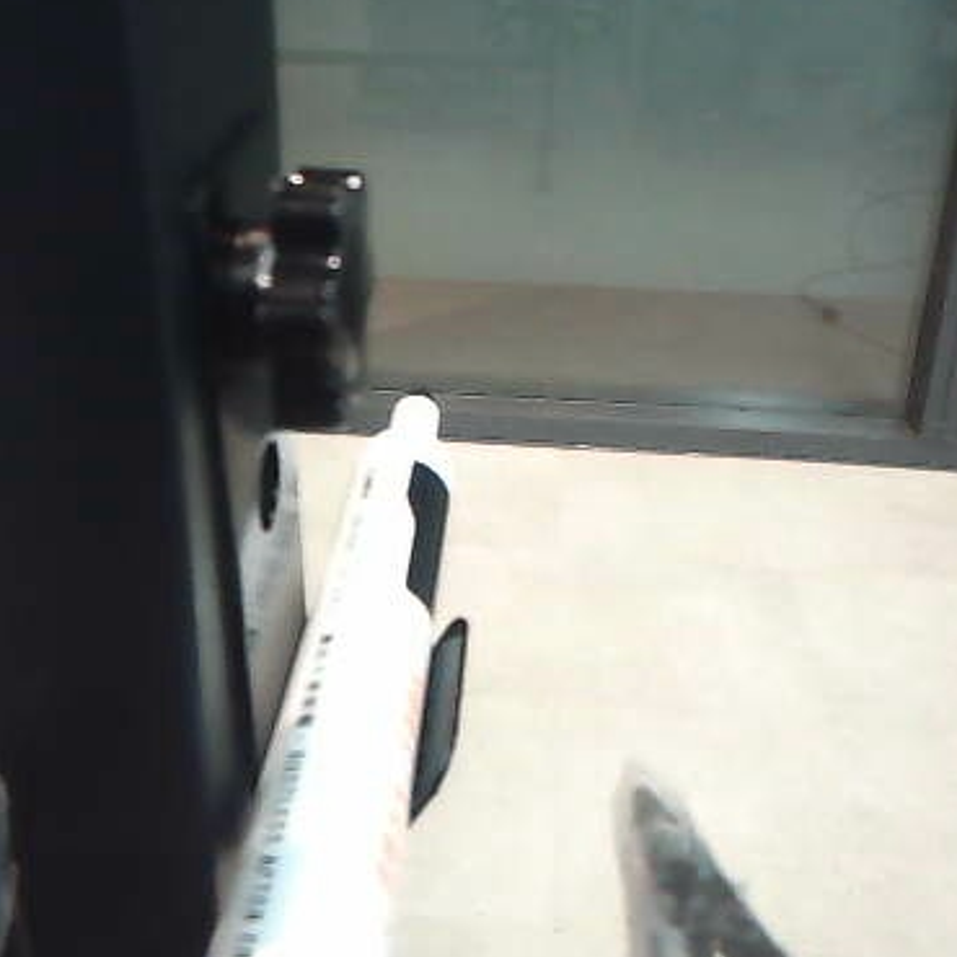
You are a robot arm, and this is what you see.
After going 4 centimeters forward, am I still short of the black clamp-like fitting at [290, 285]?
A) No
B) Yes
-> A)
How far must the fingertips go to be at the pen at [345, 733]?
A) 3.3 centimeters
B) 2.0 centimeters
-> B)
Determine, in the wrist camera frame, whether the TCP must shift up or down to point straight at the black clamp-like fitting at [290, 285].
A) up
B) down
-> A)
